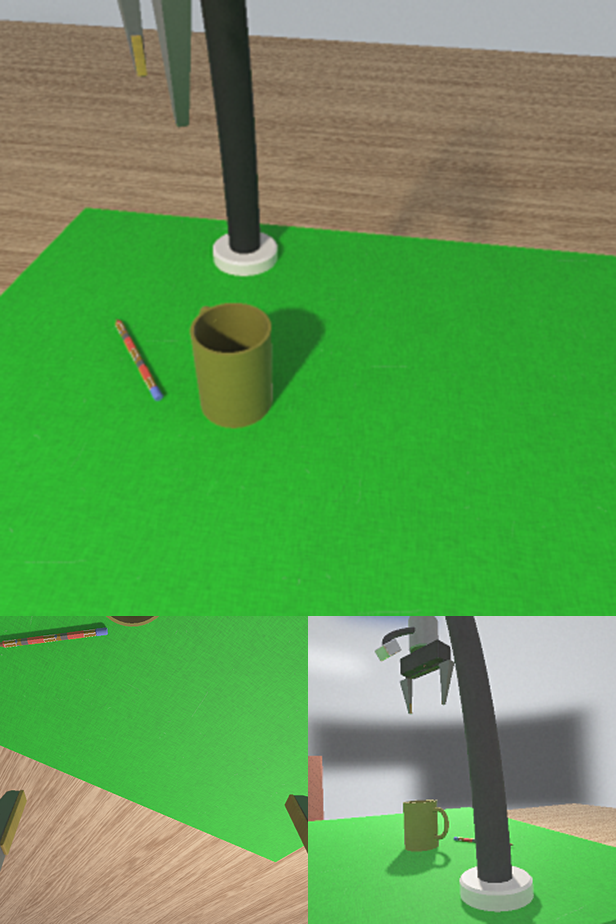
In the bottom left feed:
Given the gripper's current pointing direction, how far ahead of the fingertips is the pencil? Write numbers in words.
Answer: thirty centimetres
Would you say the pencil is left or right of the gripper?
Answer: left
